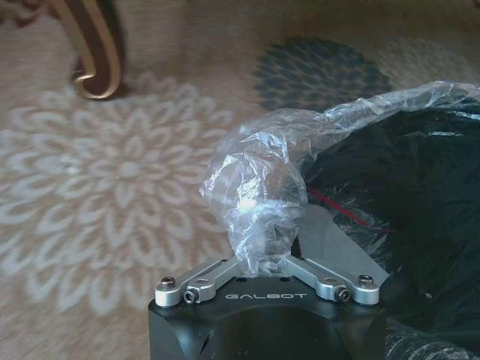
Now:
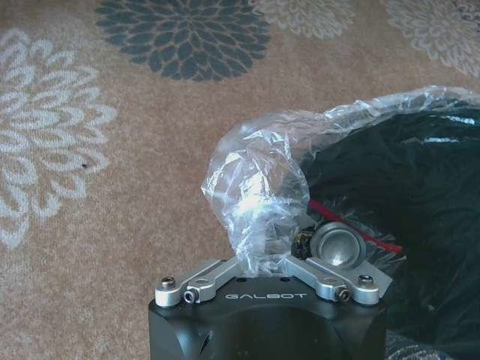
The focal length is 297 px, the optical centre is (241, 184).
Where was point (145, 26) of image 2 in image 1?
[294, 94]
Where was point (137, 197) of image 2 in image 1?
hidden
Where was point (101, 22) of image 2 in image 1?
[257, 85]
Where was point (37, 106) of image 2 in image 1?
[198, 162]
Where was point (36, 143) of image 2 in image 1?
[193, 199]
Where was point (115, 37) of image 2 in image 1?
[267, 102]
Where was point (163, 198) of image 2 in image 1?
hidden
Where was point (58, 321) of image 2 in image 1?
out of view
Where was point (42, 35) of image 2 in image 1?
[208, 92]
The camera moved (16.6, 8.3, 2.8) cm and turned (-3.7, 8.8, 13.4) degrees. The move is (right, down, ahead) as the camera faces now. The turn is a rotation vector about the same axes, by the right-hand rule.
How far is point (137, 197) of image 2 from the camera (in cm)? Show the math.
Match in image 1: hidden, so can't triangulate
Depth ≈ 45.0 cm
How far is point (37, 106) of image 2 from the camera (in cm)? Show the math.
Match in image 1: (198, 162)
Lens distortion: small
Corrected for the turn = (198, 162) rotated by (3.7, -8.8, -13.4) degrees = (144, 158)
Shift in x = 144 - 37 = 107 px
Pixels from centre = 144 - 241 = -97 px
Depth = (focal length * move right - pixels from centre * move ahead) / shift = (297 * 16.6 - (-97) * 2.8) / 107 = (4930.2 - (-271.6)) / 107 = 5201.8 / 107 = 48.6 cm
